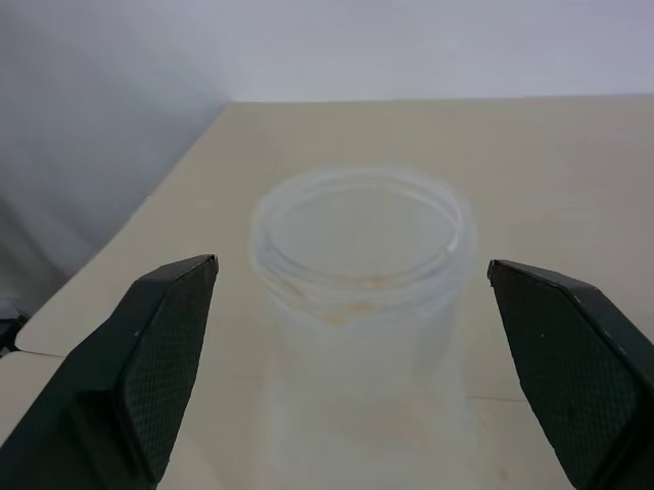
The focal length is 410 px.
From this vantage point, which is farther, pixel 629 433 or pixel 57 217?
pixel 57 217

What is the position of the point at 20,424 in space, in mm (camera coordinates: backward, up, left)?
(-53, -24, 41)

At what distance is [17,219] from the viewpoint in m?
0.828

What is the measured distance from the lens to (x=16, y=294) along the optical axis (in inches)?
34.51

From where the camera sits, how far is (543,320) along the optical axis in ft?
0.257

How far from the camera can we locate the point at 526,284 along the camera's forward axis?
0.086m

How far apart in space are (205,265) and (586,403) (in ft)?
0.266

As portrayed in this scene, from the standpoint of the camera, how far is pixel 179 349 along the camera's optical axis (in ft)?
0.245

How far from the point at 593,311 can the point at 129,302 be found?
0.080 metres

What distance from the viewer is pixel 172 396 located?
0.236 ft

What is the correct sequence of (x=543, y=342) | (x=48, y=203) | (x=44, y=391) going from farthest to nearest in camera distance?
(x=48, y=203)
(x=543, y=342)
(x=44, y=391)

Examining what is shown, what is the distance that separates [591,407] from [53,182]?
3.013 ft

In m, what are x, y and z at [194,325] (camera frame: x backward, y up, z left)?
(-0.085, -0.017, 0.028)

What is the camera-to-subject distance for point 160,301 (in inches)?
2.69

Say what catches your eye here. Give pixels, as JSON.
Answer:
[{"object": "bottle", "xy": [364, 265]}]

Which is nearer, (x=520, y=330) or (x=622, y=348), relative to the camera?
(x=622, y=348)

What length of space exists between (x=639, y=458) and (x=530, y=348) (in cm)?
2.7

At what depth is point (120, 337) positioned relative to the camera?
0.202 feet
